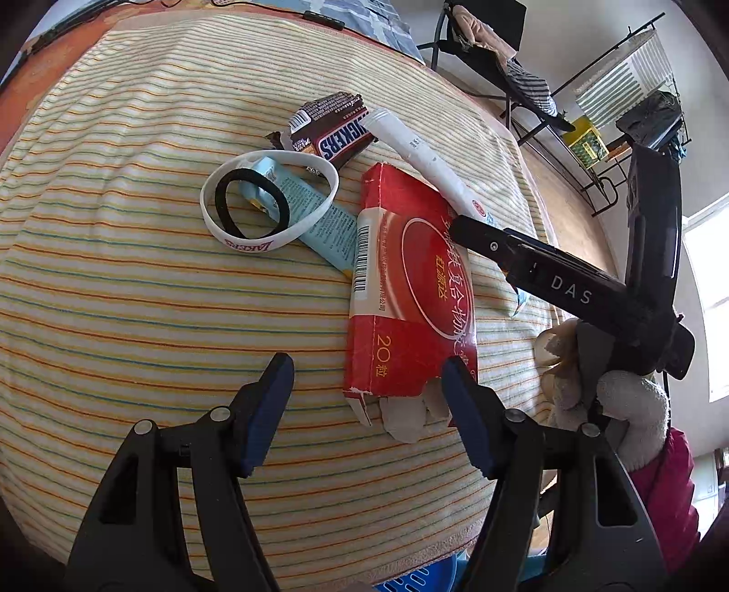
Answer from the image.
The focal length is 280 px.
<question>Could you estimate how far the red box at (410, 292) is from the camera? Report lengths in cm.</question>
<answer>14.1 centimeters</answer>
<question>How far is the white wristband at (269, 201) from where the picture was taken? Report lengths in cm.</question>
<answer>12.8 centimeters</answer>
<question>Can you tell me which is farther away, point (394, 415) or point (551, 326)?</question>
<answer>Point (551, 326)</answer>
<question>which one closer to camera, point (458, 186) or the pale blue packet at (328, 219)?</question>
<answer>The pale blue packet at (328, 219)</answer>
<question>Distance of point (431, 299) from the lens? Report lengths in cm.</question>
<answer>14.7 centimeters</answer>
